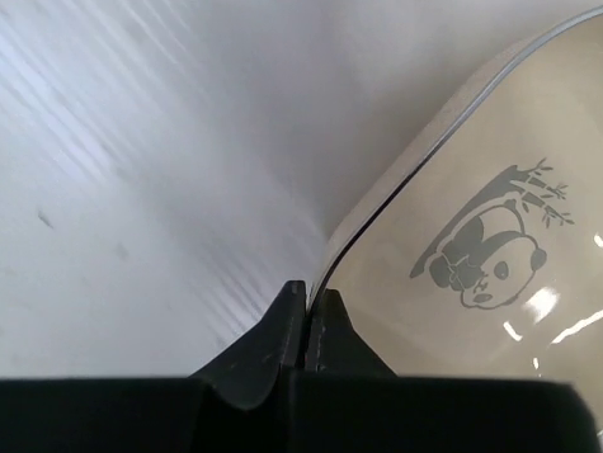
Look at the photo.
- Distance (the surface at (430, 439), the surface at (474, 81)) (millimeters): 144
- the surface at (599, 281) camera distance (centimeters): 18.5
